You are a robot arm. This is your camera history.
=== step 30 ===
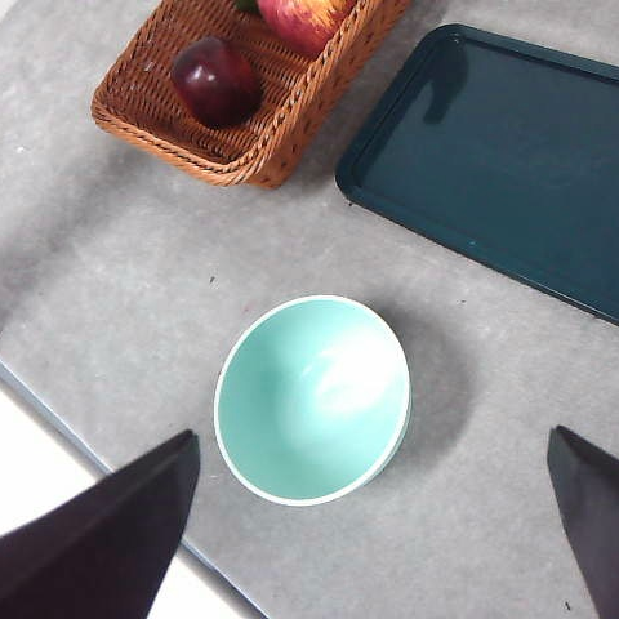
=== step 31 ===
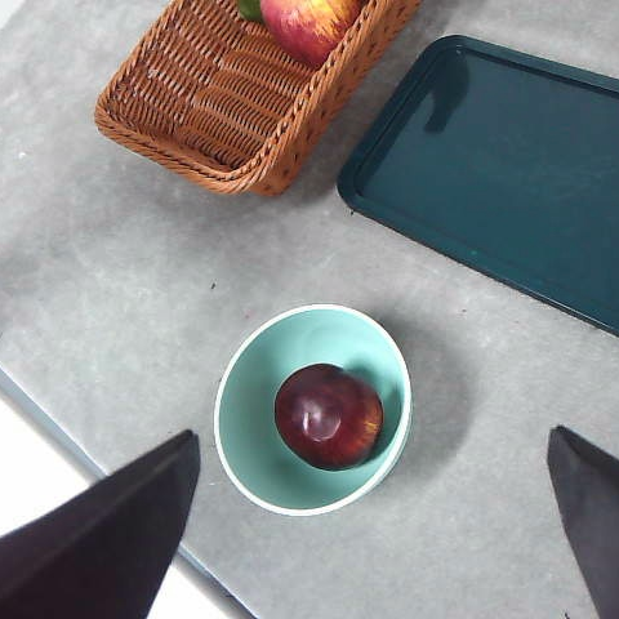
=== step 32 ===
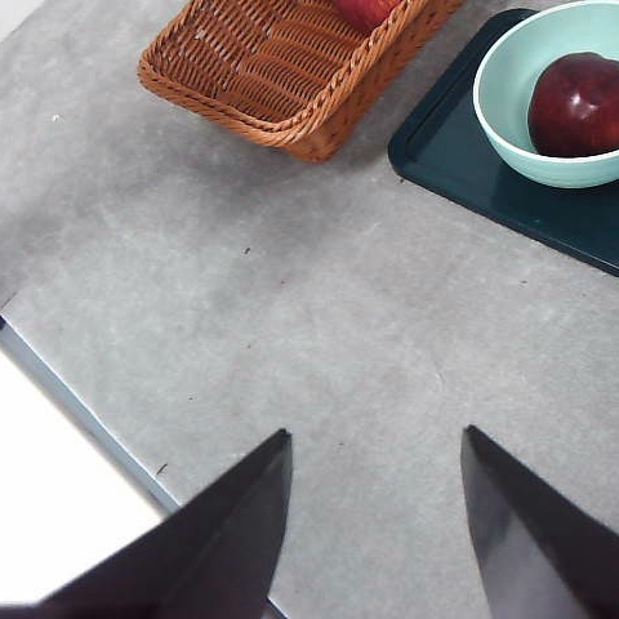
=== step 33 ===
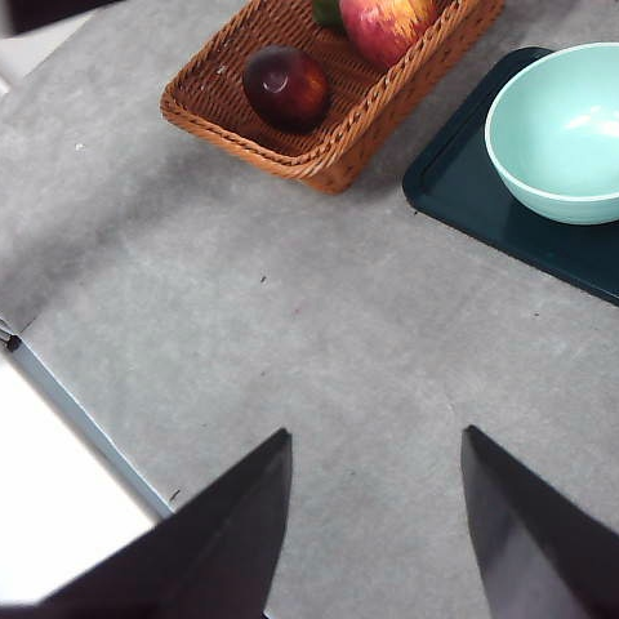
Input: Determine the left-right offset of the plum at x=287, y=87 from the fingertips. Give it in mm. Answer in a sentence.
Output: The side-to-side move that centers the gripper on the plum at x=287, y=87 is 66 millimeters left.
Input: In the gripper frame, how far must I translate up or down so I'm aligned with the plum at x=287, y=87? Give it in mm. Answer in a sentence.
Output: Relative to where the jaws point in the wrist view, the plum at x=287, y=87 is 68 millimeters up.
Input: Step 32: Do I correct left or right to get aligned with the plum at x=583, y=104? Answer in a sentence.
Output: Relative to the end effector, the plum at x=583, y=104 falls on the right.
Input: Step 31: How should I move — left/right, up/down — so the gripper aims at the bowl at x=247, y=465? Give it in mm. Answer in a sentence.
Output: To face the bowl at x=247, y=465 head-on, the hand should translate 76 millimeters left and 144 millimeters down.
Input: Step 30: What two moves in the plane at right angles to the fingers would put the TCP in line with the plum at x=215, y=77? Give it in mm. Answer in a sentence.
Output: Aligning the claw with the plum at x=215, y=77 in the tool frame takes 121 millimeters left and 75 millimeters up.
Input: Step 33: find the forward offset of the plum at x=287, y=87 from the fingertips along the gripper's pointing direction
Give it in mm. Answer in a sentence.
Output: Looking down the gripper's axis, the fingertips are behind the plum at x=287, y=87 by 372 millimeters.
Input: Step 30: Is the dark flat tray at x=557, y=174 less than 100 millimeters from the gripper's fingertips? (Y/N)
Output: N
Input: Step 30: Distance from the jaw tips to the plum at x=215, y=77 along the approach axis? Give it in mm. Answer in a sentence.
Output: Ignoring sideways offset, the plum at x=215, y=77 is ahead of the fingertips along the gripper's axis by 377 millimeters.
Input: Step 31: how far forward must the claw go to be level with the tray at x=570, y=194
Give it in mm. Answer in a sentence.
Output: The approach-axis offset between the TCP and the tray at x=570, y=194 is 280 millimeters.
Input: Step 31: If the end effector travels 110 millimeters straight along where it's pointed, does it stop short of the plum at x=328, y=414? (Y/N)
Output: Y
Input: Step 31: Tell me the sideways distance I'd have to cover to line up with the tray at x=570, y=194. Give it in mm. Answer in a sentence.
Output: Centering the tool tip on the tray at x=570, y=194 calls for a sideways translation of 129 millimeters right.
